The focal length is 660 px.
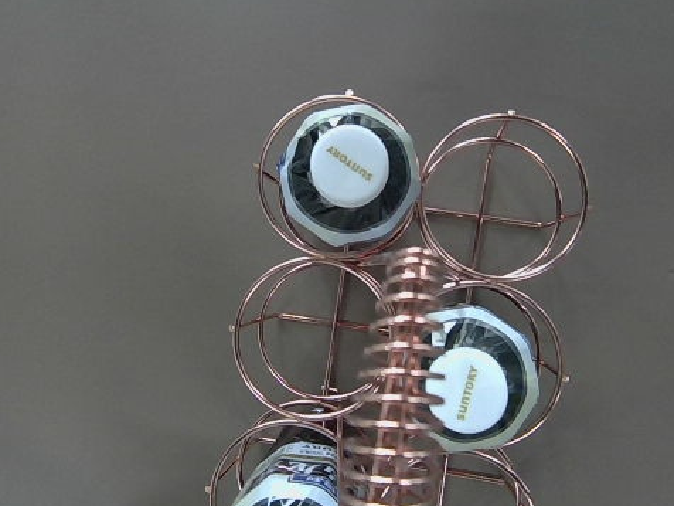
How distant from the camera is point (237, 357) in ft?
1.49

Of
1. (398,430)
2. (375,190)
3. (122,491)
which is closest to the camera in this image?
(398,430)

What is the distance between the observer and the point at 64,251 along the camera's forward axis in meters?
0.47

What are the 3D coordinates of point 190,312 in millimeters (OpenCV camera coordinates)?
(-103, 42, 463)

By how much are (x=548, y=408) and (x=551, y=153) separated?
0.17 m

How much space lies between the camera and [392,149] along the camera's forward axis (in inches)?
12.20

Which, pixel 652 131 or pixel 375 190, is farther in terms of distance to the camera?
pixel 652 131

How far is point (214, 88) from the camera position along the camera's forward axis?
0.47m

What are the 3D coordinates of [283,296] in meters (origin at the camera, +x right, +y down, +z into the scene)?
(-0.037, 0.030, 0.457)

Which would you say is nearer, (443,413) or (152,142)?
(443,413)

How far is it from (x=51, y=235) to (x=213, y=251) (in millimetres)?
119

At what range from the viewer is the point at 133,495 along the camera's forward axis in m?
0.46

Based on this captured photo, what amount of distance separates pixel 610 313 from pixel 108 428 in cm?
35.5

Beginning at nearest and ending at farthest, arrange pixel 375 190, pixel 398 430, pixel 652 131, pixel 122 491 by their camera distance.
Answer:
pixel 398 430 → pixel 375 190 → pixel 652 131 → pixel 122 491

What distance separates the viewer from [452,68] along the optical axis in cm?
45.0

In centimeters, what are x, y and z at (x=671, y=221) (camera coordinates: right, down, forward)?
(22.0, -2.1, 43.3)

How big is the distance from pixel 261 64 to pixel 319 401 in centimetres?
23.7

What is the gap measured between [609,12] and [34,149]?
1.351 ft

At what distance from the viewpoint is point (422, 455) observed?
0.910 ft

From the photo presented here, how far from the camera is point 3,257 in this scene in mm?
477

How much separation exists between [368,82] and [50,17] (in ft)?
0.78

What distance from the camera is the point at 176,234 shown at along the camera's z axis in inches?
18.32

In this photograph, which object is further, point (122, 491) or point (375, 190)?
point (122, 491)
